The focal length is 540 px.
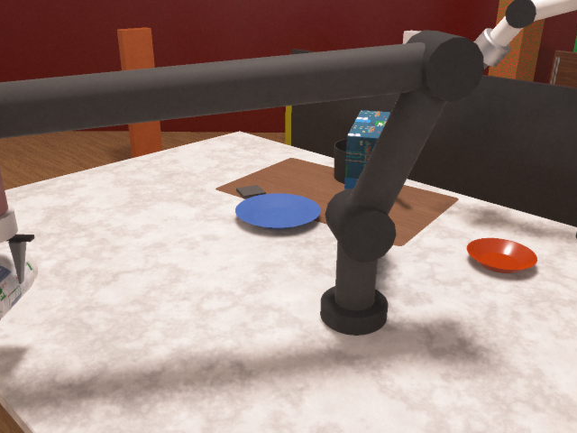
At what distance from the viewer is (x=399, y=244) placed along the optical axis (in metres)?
1.204

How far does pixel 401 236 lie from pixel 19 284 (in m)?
0.789

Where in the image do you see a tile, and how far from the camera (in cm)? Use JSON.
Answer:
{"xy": [250, 191], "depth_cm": 146.4}

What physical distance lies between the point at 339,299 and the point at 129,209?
685 mm

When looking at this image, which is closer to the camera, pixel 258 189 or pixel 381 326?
pixel 381 326

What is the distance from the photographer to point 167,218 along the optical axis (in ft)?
4.352

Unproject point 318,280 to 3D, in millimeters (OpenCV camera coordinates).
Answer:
(60, 125, 1066)

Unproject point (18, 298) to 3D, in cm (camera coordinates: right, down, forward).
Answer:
(-38.7, 11.7, 79.4)

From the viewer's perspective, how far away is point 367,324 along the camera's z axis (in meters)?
0.892

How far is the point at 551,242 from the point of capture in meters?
1.220

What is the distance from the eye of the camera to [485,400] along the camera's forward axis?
765 mm

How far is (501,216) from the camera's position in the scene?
135.1 cm

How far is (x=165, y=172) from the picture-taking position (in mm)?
1625

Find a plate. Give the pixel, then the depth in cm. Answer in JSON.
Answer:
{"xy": [501, 254], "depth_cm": 115.5}

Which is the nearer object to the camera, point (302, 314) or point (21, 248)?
point (21, 248)

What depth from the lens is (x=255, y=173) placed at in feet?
5.325

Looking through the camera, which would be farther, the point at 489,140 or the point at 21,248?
the point at 489,140

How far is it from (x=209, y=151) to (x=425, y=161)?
742 millimetres

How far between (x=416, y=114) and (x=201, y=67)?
313 mm
